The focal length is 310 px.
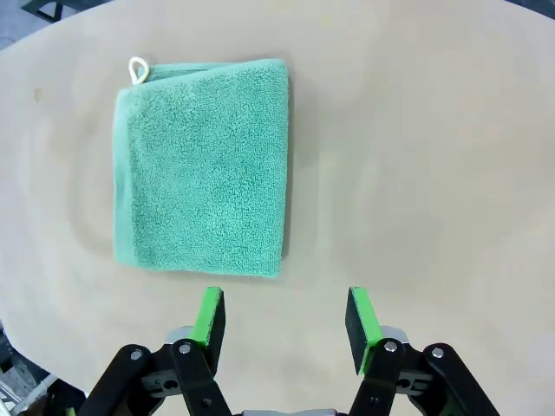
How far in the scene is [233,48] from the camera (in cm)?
25.7

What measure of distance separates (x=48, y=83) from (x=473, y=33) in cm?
48.7

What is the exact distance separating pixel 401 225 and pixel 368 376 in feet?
0.65

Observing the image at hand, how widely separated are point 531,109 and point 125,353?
0.34m

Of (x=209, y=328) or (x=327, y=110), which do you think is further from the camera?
(x=327, y=110)

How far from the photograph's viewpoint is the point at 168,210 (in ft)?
0.95

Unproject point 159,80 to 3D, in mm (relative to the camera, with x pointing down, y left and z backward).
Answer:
(-130, 116, -271)

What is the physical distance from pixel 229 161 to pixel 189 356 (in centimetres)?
20.3

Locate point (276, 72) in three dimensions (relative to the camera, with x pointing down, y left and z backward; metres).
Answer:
(-0.119, 0.002, -0.244)

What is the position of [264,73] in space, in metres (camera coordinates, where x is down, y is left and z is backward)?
(-0.119, 0.012, -0.246)

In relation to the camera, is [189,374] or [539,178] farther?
[539,178]

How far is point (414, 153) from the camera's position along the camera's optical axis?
0.813 feet

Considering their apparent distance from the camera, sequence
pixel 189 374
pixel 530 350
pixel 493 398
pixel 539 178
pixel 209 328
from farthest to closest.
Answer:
pixel 493 398
pixel 530 350
pixel 539 178
pixel 209 328
pixel 189 374

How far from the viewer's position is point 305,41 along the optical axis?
244 millimetres

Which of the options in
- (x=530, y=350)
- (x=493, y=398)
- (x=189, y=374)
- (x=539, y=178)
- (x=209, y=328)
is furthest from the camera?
(x=493, y=398)

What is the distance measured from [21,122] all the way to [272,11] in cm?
38.2

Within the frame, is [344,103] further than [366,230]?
No

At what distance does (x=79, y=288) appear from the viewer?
1.215ft

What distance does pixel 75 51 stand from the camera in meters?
0.29

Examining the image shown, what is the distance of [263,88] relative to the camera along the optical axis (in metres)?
0.25

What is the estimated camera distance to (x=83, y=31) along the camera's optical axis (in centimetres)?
28.1

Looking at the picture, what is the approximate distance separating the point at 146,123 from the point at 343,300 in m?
0.26

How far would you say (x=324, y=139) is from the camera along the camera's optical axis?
0.26 meters
